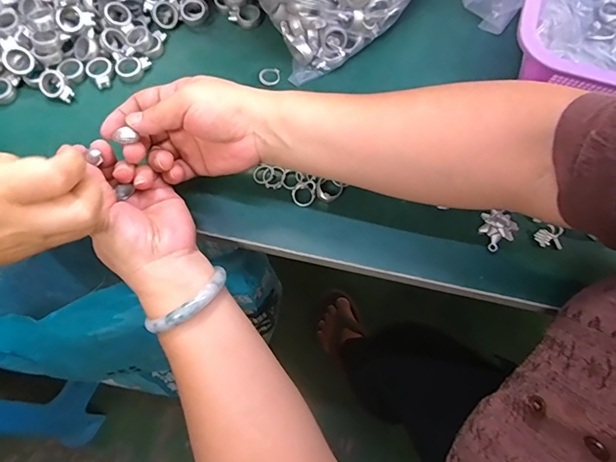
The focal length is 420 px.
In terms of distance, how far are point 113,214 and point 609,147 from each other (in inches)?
12.21

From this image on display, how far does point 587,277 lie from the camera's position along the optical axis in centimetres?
34.2

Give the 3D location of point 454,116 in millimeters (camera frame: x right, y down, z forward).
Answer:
(99, -78, 284)

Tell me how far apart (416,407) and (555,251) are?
284 mm

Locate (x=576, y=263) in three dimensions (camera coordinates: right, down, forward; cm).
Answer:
(22.4, 2.7, 34.9)

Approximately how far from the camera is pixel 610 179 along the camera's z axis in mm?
230

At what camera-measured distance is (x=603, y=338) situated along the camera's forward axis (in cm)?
25.0

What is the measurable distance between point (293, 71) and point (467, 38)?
0.635ft

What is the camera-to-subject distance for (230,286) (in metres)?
0.488

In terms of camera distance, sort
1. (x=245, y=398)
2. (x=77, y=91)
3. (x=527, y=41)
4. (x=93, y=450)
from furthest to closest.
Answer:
(x=93, y=450)
(x=77, y=91)
(x=527, y=41)
(x=245, y=398)

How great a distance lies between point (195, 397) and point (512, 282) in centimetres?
26.6

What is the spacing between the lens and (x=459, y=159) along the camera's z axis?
286 millimetres

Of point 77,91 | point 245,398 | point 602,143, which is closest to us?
point 602,143

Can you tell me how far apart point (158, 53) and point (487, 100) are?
0.328 meters

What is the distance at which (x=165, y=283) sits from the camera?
29.9cm

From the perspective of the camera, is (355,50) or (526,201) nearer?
(526,201)

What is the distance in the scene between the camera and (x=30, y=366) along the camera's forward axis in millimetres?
517

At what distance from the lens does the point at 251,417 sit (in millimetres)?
283

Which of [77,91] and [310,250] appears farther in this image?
[77,91]

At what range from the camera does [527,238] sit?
362 mm

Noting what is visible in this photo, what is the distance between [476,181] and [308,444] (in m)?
0.221

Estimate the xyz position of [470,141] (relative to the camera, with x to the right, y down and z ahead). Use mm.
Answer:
(109, -60, 281)

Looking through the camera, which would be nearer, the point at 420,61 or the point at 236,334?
the point at 236,334
